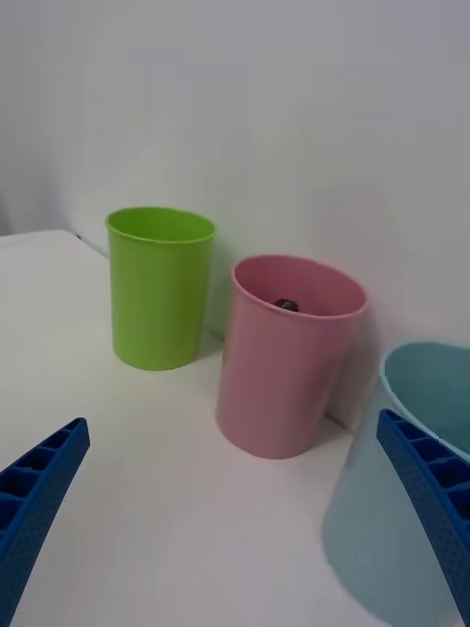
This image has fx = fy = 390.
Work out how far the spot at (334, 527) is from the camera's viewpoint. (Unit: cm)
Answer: Looks like 38.4 cm.
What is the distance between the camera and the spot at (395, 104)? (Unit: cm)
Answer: Estimated at 40.5 cm.
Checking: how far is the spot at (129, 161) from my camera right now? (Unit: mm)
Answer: 772 mm from the camera.
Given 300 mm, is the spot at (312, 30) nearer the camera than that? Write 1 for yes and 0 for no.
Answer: 0
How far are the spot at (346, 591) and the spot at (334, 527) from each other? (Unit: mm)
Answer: They're about 57 mm apart.
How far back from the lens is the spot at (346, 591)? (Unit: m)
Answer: It's about 0.370 m away.
